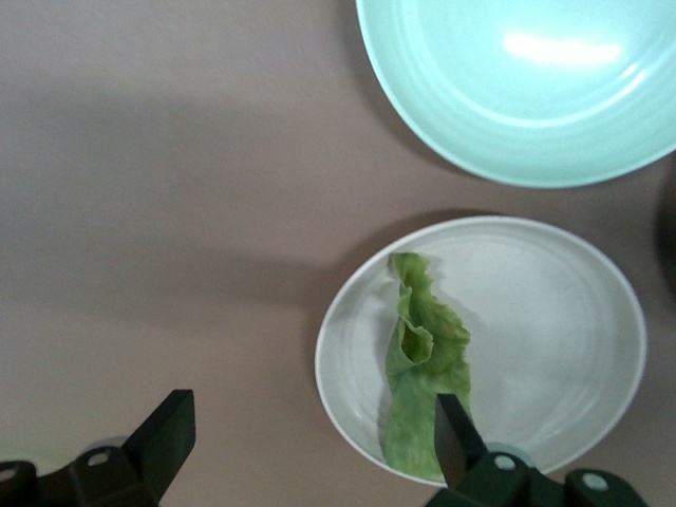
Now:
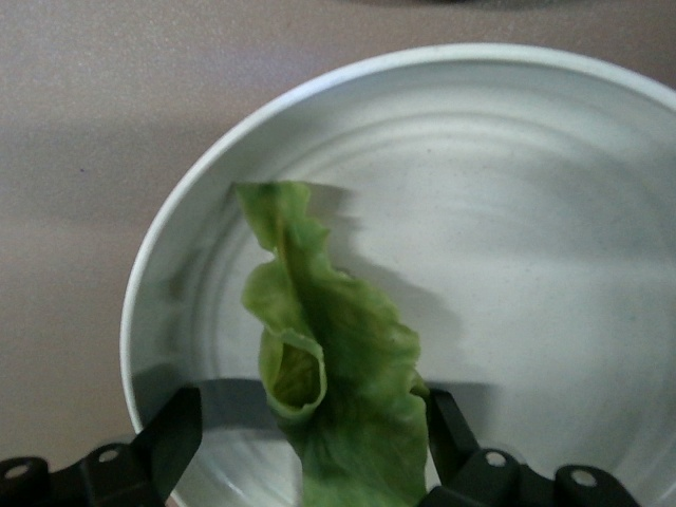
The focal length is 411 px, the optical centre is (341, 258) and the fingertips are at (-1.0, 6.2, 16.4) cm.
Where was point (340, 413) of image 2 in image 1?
[422, 368]
